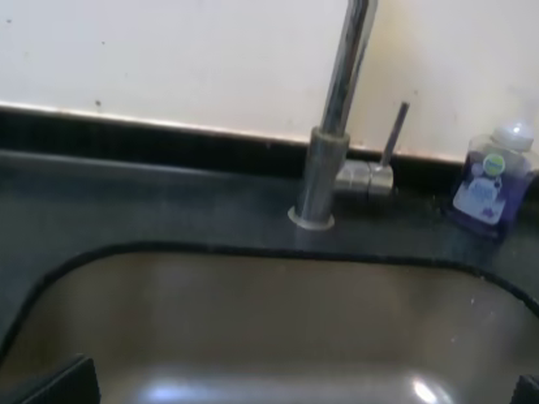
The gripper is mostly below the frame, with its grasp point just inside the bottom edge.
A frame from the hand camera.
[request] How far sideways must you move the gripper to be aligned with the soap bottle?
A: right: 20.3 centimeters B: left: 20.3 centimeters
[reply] A: right: 20.3 centimeters
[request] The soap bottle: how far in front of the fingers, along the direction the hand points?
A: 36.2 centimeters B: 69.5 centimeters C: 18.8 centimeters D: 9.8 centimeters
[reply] A: 36.2 centimeters
